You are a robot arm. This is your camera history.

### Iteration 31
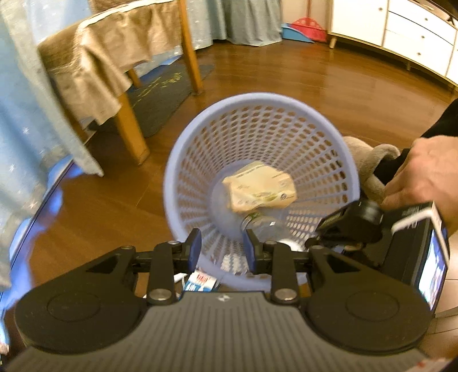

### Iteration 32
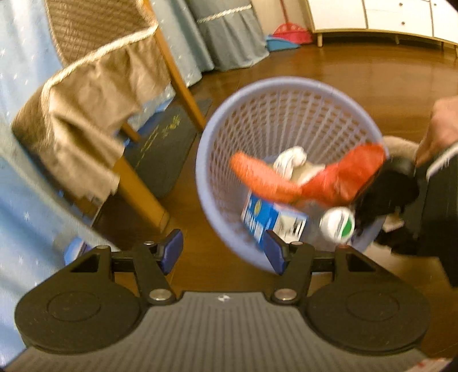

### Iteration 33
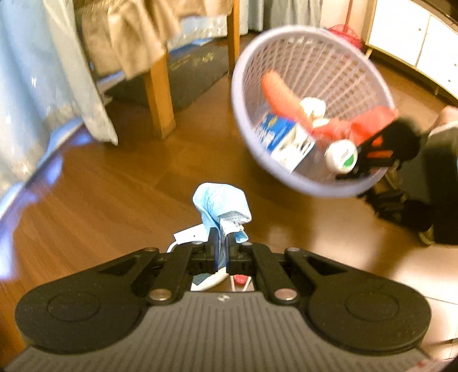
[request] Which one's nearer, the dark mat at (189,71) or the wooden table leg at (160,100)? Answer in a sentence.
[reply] Looking at the dark mat at (189,71) and the wooden table leg at (160,100), the camera sits closer to the wooden table leg.
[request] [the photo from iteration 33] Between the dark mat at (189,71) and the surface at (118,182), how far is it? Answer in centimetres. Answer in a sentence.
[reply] The surface at (118,182) and the dark mat at (189,71) sit about 54.4 cm from each other.
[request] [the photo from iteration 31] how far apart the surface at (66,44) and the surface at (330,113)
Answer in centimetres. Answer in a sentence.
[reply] Going straight from the surface at (66,44) to the surface at (330,113) covers 80.4 cm.
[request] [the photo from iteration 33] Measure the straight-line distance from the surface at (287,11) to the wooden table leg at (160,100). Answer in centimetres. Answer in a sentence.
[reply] From the surface at (287,11) to the wooden table leg at (160,100) it is 110.2 cm.
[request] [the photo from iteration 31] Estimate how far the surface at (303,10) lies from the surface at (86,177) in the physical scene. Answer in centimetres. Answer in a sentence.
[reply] The actual distance between the surface at (86,177) and the surface at (303,10) is close to 170.9 cm.
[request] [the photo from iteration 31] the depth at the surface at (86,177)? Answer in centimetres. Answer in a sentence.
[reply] The surface at (86,177) has a depth from the camera of 59.7 cm.
